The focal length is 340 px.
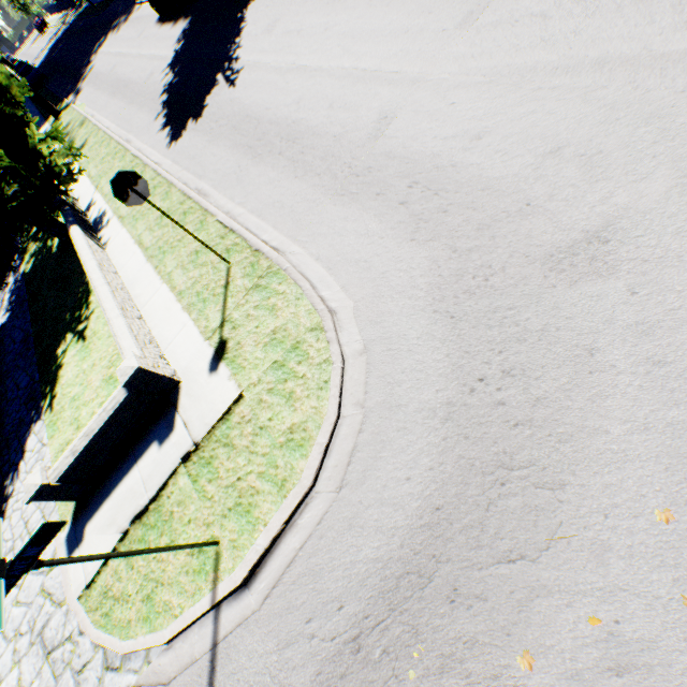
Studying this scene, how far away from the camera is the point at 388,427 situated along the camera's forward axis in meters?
4.21

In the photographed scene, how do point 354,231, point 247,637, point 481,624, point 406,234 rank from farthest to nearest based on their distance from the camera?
point 354,231
point 406,234
point 247,637
point 481,624

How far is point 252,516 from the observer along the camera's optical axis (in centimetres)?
454

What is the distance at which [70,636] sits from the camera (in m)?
5.31

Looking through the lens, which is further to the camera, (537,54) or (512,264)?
(537,54)

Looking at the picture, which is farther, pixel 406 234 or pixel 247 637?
pixel 406 234

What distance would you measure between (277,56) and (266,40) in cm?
159

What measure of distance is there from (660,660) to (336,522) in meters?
2.88

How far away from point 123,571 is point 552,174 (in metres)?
8.33

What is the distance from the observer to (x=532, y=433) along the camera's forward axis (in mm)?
3477

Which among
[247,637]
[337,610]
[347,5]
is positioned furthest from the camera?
[347,5]

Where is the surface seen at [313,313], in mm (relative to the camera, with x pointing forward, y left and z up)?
(5387, 463, 463)

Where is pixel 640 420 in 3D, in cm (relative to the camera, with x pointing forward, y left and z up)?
(312, -270, -70)

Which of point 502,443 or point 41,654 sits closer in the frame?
point 502,443

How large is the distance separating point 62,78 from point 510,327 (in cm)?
4303

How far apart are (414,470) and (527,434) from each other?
1244 mm

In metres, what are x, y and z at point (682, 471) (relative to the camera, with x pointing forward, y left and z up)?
(2.87, -2.83, -1.07)

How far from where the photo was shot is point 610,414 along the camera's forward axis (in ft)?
10.6

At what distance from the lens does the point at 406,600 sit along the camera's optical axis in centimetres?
345

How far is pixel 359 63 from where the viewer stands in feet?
25.4

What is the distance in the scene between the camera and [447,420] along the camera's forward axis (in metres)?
3.92

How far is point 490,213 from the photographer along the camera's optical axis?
4.68 meters

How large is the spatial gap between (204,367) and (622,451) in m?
5.88
